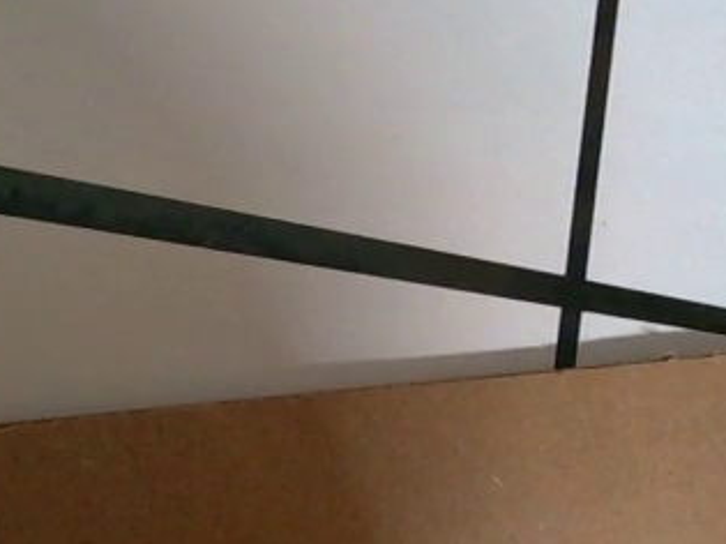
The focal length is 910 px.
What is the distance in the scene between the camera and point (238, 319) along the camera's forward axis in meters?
0.09

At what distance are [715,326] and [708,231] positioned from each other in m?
0.01

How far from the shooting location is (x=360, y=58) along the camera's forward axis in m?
0.10

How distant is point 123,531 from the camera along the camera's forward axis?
81 mm

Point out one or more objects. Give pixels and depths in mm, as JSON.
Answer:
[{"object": "cardboard", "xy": [676, 531], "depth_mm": 127}]

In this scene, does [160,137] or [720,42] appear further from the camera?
[720,42]

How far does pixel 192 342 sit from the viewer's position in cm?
8.7

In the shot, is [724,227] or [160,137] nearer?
[160,137]

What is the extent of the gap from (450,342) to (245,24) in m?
0.04

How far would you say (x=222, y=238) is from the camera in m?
0.09

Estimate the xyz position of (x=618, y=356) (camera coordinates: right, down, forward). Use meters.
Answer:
(0.034, 0.011, 0.121)

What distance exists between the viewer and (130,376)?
8.3cm

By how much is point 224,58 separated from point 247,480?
0.04 m

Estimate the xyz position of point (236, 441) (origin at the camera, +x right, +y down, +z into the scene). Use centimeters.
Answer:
(-1.2, 1.6, 8.7)

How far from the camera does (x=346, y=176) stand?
0.316 ft

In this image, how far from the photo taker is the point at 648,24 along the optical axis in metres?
0.12

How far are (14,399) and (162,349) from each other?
14 mm

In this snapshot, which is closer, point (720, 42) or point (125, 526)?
point (125, 526)
